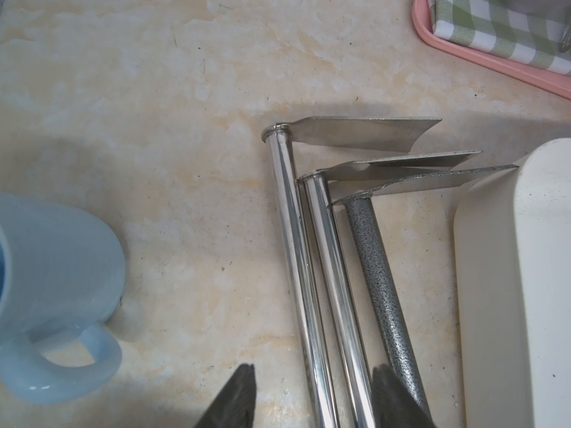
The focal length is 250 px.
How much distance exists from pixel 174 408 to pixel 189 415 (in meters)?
0.01

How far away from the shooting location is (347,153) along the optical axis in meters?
0.24

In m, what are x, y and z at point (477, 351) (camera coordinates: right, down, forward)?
(0.156, 0.105, 0.188)

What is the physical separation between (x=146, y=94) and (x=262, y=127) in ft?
0.34

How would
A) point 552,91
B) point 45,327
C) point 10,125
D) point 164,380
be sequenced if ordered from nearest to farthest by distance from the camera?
1. point 45,327
2. point 164,380
3. point 10,125
4. point 552,91

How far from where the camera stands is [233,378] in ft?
0.27

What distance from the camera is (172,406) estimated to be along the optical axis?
0.20 metres

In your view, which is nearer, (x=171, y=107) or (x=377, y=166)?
(x=377, y=166)

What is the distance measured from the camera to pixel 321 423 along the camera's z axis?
0.559 feet

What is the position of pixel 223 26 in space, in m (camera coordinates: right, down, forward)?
(-0.056, -0.164, 0.246)

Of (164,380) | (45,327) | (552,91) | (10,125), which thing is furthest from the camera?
(552,91)

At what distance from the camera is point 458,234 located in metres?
0.22

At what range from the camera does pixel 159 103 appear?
9.09 inches

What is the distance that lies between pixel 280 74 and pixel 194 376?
0.840 feet

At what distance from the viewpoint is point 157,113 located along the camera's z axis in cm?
23.0

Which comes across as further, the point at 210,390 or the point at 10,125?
the point at 10,125

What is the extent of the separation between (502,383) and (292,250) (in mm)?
174

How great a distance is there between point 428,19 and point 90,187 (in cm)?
34.8

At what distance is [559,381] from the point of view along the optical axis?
0.20 m

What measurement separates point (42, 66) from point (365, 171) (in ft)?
0.92

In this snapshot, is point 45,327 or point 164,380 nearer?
point 45,327

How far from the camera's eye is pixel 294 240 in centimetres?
19.5

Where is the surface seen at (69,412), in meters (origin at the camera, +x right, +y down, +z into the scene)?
(-0.159, 0.138, 0.192)
